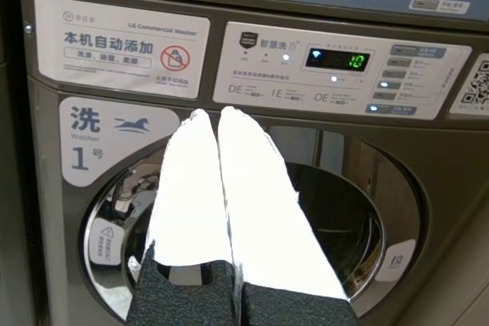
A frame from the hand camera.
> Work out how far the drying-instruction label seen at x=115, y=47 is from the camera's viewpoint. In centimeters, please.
It's 56.3 cm away.
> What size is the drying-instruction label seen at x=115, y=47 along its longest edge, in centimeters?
I'd say 18.7 cm.
